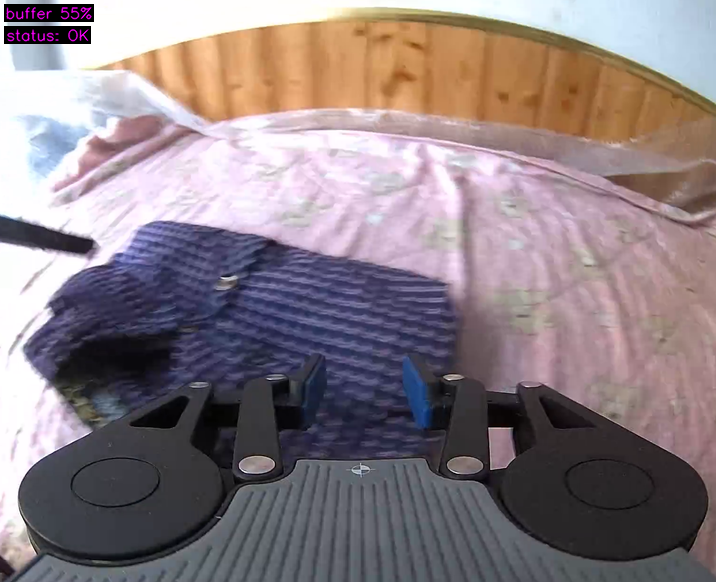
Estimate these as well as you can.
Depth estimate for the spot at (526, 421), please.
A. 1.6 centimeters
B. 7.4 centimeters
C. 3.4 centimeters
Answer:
B. 7.4 centimeters
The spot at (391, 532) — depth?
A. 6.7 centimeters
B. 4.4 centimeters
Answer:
B. 4.4 centimeters
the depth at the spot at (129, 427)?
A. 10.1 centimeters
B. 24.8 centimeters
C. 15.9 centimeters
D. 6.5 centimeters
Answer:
D. 6.5 centimeters
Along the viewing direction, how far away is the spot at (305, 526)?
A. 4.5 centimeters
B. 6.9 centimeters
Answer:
A. 4.5 centimeters
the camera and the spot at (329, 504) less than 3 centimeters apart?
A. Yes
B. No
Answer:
B. No
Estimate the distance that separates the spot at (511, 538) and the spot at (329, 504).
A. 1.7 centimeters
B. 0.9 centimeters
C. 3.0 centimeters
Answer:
C. 3.0 centimeters
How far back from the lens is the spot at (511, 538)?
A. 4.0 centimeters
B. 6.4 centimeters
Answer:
A. 4.0 centimeters
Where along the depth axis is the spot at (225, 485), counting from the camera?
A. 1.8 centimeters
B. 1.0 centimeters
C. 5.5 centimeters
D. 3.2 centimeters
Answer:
C. 5.5 centimeters
